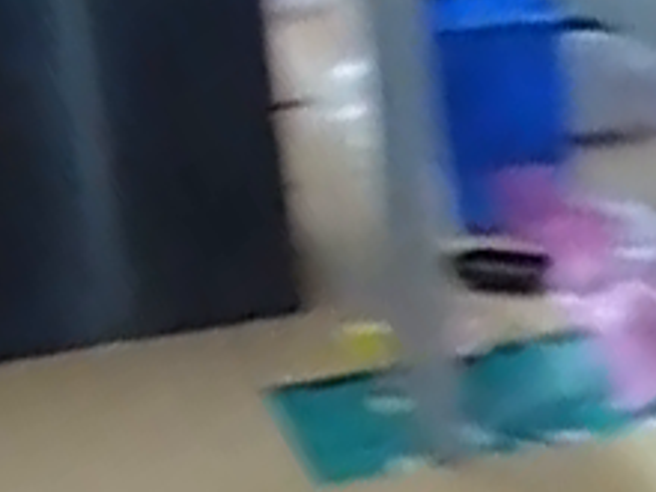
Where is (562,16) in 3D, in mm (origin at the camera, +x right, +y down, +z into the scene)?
(239, -234, 1801)

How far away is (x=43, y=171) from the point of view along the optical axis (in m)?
1.59

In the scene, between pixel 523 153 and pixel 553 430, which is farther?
pixel 523 153

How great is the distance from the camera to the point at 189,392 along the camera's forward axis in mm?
1562

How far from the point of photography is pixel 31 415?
1.57 m

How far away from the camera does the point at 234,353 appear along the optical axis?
1.62m

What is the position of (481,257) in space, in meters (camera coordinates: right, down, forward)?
(0.147, 0.011, 1.706)

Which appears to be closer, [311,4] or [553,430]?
[553,430]

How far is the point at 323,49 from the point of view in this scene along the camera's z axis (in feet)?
7.49

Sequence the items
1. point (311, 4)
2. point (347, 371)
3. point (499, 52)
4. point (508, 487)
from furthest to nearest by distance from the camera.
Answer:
point (311, 4) → point (499, 52) → point (347, 371) → point (508, 487)

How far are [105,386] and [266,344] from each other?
149 mm

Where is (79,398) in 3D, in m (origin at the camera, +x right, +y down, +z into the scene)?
(-0.219, 0.134, 1.582)

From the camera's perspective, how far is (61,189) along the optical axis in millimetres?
1602

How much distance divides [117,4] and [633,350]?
535 mm

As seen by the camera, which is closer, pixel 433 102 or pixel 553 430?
pixel 553 430

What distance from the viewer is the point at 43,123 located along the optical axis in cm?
158.6

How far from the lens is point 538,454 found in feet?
4.48

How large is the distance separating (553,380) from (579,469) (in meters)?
0.17

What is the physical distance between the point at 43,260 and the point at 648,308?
1.762 feet

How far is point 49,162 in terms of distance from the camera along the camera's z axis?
1593mm

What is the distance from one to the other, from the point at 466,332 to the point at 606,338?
0.427 feet

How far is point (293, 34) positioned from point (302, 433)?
919 millimetres

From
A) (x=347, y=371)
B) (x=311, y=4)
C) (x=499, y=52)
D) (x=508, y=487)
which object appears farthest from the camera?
(x=311, y=4)
